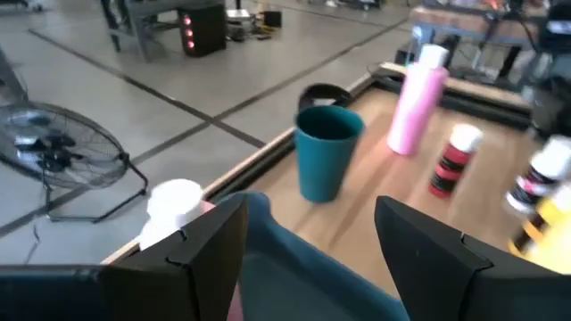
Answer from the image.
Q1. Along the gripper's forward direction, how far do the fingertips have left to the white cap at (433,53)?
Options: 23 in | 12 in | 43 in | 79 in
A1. 12 in

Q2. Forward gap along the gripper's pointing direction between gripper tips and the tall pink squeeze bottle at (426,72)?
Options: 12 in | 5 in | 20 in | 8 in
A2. 12 in

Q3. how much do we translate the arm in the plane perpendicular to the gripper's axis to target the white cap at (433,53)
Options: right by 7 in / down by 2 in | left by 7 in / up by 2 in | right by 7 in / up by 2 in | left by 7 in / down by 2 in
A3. right by 7 in / up by 2 in

